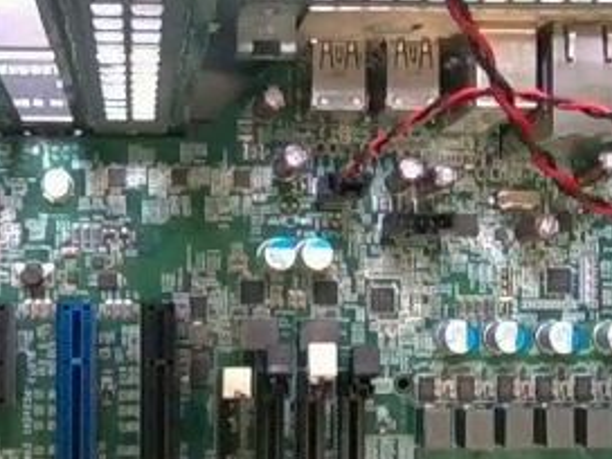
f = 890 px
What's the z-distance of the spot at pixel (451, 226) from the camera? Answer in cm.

22.8 cm.

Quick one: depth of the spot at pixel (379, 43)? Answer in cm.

22.5 cm.

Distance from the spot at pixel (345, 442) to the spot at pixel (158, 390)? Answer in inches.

1.9 in.

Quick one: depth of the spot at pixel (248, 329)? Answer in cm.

22.0 cm.

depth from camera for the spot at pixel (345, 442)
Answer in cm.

22.3 cm.

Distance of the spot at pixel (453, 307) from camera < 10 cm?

No.

